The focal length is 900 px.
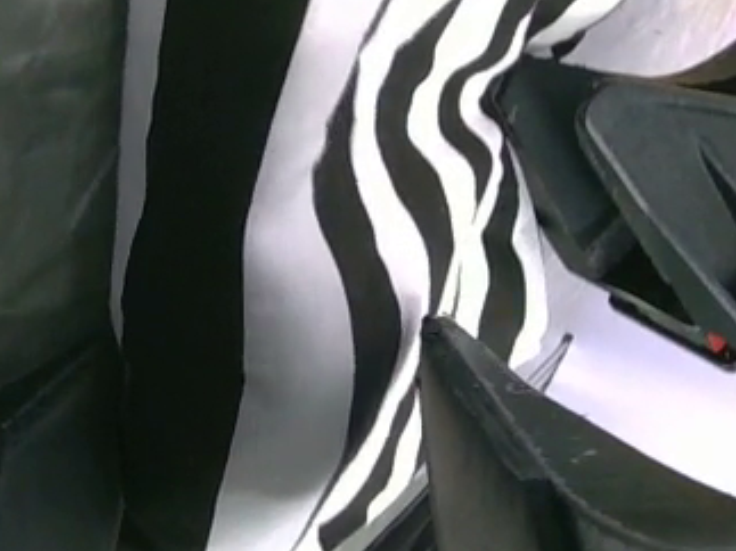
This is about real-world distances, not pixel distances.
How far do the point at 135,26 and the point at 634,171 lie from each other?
0.14 meters

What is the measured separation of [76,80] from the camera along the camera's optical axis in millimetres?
107

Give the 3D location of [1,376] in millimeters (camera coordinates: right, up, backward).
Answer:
(-53, -15, -126)

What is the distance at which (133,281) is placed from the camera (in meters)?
0.12

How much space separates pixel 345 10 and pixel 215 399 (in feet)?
0.19

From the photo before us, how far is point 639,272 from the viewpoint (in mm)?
266

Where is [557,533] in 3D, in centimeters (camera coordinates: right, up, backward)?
(1.4, -1.9, -6.9)

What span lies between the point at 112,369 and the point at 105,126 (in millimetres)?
36

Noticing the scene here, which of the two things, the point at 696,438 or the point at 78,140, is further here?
the point at 696,438

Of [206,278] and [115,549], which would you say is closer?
[206,278]

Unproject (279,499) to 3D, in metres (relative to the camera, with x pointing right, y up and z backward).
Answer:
(-0.015, -0.036, -0.146)

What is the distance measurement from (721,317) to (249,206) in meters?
0.16

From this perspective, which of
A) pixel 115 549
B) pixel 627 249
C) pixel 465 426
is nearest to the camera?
pixel 465 426

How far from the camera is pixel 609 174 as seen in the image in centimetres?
20.9

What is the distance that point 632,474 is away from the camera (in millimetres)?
85

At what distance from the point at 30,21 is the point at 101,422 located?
56 mm

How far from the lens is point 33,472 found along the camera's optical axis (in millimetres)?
95

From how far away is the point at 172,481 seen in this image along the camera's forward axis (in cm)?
13.8

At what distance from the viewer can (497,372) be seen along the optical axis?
11.7cm

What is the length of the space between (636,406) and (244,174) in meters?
0.72

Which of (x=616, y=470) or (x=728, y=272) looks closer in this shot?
(x=616, y=470)

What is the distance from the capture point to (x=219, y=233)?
0.11 m

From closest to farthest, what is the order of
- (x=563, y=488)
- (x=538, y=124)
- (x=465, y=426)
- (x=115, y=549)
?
(x=563, y=488)
(x=465, y=426)
(x=115, y=549)
(x=538, y=124)
